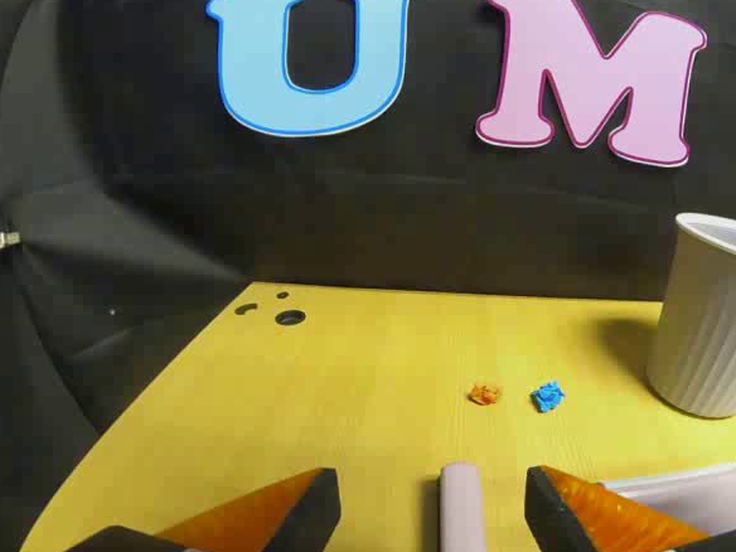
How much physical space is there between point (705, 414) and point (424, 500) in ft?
1.247

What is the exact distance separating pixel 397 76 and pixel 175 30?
41.1 cm

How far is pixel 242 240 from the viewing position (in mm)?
747

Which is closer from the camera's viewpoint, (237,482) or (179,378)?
(237,482)

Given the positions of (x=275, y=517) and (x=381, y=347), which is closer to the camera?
(x=275, y=517)

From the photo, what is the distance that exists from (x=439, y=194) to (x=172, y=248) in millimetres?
542

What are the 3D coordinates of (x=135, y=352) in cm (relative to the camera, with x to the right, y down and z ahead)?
(-46.6, 16.1, 69.0)

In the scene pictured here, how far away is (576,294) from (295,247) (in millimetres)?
539

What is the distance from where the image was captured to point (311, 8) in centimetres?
47.5

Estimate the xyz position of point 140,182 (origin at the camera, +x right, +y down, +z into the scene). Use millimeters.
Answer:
(-464, -213, 700)

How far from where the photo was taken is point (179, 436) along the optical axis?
40.9cm

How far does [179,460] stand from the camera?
0.372m

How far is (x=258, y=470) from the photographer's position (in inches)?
14.35

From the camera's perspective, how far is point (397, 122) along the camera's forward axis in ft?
1.890

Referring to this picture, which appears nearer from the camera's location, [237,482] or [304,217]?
[237,482]

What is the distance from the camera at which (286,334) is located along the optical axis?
63.8cm

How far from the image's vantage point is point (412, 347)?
1.930 ft
